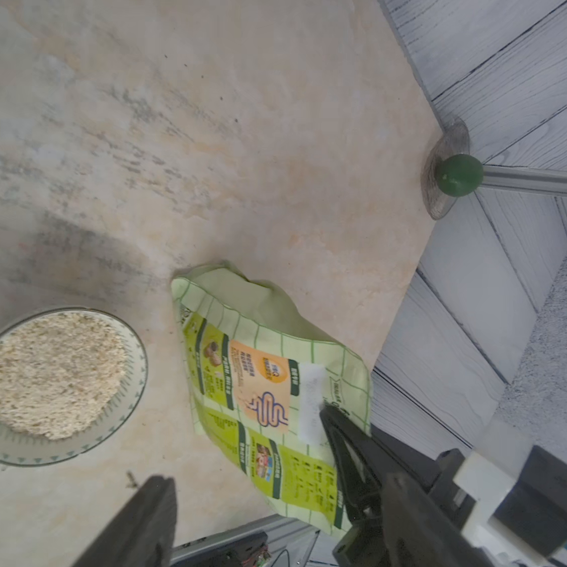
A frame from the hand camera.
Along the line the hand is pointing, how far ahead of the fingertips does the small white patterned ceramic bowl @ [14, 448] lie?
around 0.103 m
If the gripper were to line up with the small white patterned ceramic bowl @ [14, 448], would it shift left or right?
left
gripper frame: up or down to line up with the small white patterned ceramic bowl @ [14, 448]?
down
